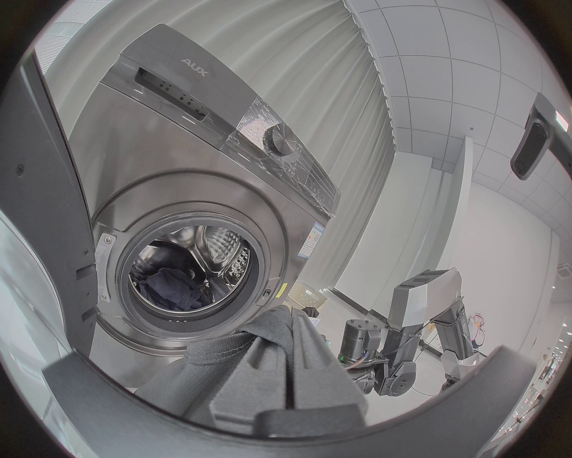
Tell me the distance from the camera to the surface at (373, 295). Round it. Reply in plain English.
Answer: Along the camera's viewing axis, the surface at (373, 295) is 82 in out.
Need the farther of the white curtain at (334, 119) and the surface at (192, 231) from the camera. Reply in plain English.
Answer: From the camera's viewpoint, the farther of the white curtain at (334, 119) and the surface at (192, 231) is the white curtain at (334, 119).
The surface at (323, 119) is further than the surface at (156, 277) by how much? Round it. Reply in plain English.
Answer: The depth offset of the surface at (323, 119) relative to the surface at (156, 277) is 22 in.
Estimate how far the surface at (331, 147) lies from the white curtain at (334, 119) in the physical scene. Round it. Reply in plain English.
Answer: The distance separating the white curtain at (334, 119) and the surface at (331, 147) is roughly 9 in.
what is distance between the surface at (239, 110) and the surface at (323, 119)
Round it. Reply in plain English.
Answer: The segment joining the surface at (239, 110) and the surface at (323, 119) has a length of 41 in.
The surface at (331, 147) is how far from the camera? Round it. Reply in plain English.
Answer: The camera is separated from the surface at (331, 147) by 44 in.
which is deeper the surface at (239, 110) or the surface at (204, 236)
Reply in plain English.
Answer: In terms of distance to the camera, between the surface at (239, 110) and the surface at (204, 236) the larger belongs to the surface at (204, 236).
